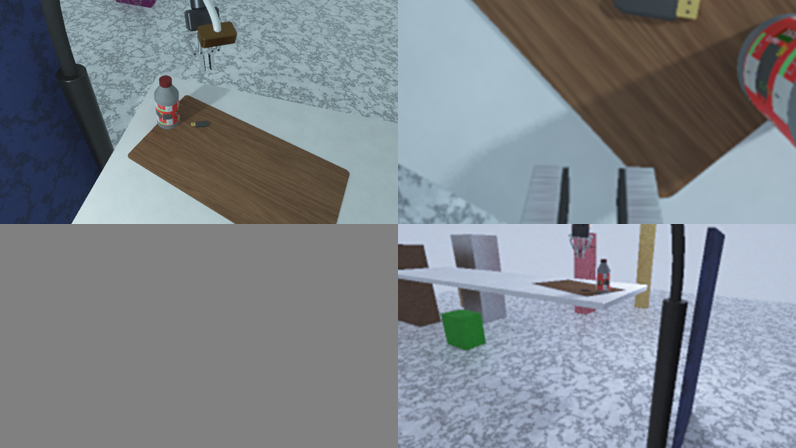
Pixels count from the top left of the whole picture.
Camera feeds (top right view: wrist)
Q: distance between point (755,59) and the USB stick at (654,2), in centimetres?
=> It comes to 6.3 centimetres.
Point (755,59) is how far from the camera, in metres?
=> I'd say 0.237 metres.
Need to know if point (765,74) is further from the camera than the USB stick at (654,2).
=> no
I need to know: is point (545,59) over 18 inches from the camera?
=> no
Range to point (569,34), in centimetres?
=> About 27.2 centimetres.
